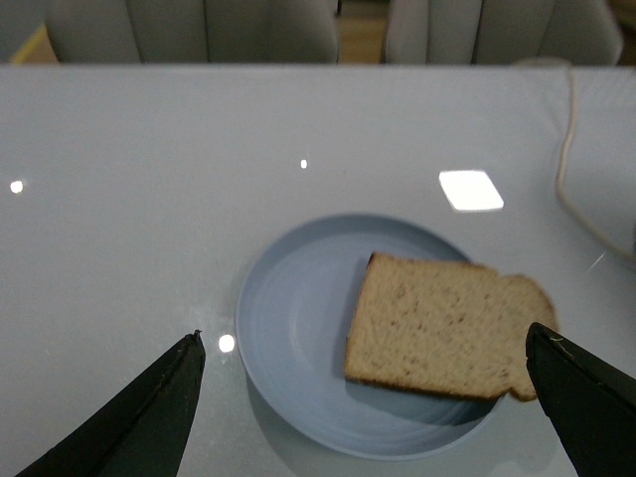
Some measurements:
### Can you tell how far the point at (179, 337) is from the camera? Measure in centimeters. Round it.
29cm or so.

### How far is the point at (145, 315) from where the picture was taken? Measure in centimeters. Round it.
Roughly 30cm.

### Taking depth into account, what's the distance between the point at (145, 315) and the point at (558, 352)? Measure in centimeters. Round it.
Close to 28cm.

